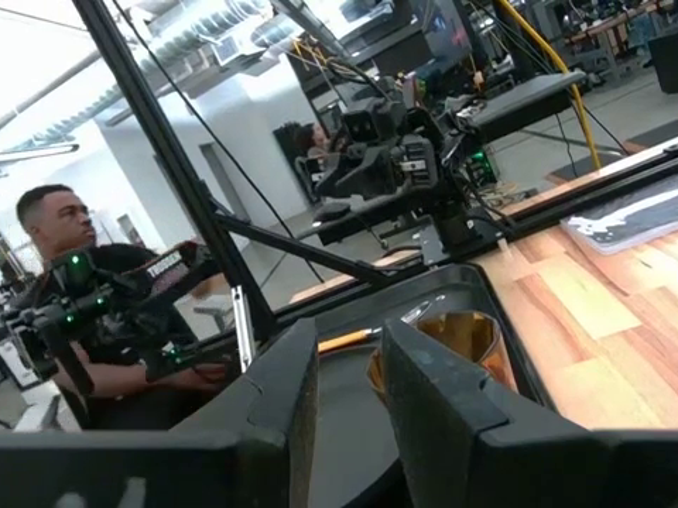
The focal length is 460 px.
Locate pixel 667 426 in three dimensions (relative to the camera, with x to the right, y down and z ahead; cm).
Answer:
(21.1, 11.2, 30.4)

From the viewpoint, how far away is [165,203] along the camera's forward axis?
16.785 feet

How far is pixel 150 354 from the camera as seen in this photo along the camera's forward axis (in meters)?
0.82

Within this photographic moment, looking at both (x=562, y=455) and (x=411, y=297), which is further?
(x=411, y=297)

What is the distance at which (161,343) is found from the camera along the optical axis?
0.81m

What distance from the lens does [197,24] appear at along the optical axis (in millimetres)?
4145

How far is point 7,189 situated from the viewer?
4627mm

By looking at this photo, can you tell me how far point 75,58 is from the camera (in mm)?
4373

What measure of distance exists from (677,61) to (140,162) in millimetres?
5271

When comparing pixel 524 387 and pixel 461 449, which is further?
pixel 524 387

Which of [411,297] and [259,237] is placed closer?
[411,297]

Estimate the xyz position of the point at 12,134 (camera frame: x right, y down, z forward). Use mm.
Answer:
(-3395, -1241, 4505)

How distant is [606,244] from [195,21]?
14.659ft

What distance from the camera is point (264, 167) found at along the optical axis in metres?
5.23

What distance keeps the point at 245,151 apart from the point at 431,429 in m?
5.37

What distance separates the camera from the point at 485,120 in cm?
108.5

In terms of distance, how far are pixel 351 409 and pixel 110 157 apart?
17.340ft
